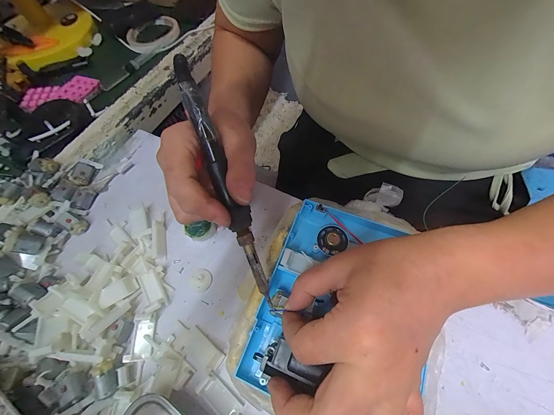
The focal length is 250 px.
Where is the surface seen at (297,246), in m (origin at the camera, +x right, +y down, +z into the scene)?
(0.020, 0.038, 0.241)

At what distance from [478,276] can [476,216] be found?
0.246m

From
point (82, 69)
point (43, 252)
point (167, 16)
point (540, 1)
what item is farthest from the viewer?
point (167, 16)

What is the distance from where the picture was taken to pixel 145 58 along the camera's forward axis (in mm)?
436

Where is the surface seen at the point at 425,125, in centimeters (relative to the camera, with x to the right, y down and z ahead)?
(12.0, -6.7, 19.9)

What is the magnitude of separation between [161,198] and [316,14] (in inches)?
10.26

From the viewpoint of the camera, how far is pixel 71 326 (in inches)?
9.18

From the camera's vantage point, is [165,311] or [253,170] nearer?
[253,170]

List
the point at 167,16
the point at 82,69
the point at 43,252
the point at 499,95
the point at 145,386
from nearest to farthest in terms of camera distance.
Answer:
the point at 499,95, the point at 145,386, the point at 43,252, the point at 82,69, the point at 167,16

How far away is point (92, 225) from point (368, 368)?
32.3 centimetres

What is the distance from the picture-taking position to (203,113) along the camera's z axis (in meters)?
0.179

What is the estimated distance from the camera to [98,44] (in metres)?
0.465

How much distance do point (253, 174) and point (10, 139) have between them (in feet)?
1.277

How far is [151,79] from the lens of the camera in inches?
15.49

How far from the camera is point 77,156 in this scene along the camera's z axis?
0.335 metres

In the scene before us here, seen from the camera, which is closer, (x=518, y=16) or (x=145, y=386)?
(x=518, y=16)

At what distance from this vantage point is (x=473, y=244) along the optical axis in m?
0.158

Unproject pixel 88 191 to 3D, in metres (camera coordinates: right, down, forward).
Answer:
(-0.235, -0.020, 0.307)

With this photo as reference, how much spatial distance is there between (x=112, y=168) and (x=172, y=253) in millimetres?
157

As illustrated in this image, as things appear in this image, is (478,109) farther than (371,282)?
Yes

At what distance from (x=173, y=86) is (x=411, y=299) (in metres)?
0.443

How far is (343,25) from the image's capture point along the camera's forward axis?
0.194 m

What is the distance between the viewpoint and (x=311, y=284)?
17.8 cm
